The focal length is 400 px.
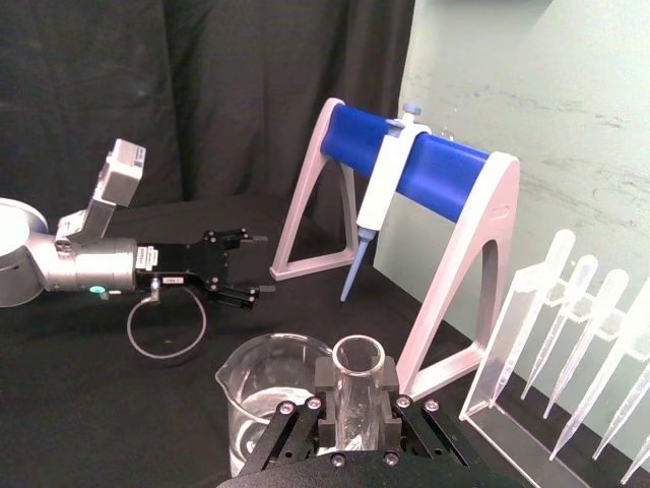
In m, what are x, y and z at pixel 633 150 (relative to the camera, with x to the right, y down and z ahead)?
(0.465, -0.141, 0.596)

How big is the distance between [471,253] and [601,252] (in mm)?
423

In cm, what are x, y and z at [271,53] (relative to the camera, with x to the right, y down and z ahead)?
(-10.5, -38.2, 79.3)

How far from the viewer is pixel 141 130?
0.740 metres

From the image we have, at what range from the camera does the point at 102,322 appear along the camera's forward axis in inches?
19.85

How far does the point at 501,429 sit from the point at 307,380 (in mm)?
223

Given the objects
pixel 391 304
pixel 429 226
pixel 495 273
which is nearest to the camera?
pixel 495 273

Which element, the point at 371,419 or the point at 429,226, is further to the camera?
the point at 429,226

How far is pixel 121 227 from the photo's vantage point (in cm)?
73.2

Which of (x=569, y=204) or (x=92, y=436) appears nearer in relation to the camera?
(x=92, y=436)

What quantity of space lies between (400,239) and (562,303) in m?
0.720

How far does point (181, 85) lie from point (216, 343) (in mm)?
512

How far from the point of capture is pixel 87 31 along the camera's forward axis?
63.1 cm

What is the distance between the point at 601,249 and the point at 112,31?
0.877 metres

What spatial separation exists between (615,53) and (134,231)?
0.834 meters

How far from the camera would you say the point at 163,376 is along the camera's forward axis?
0.441 m

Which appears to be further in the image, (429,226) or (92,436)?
(429,226)

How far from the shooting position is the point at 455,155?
391mm

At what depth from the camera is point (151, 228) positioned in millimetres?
741

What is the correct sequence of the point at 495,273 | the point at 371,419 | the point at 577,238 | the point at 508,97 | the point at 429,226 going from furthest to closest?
the point at 429,226, the point at 508,97, the point at 577,238, the point at 495,273, the point at 371,419

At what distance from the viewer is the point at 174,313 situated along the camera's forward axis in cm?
53.2

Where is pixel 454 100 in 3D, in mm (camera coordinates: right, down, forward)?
(271, -301, 828)

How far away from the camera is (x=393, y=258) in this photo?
108.3 cm
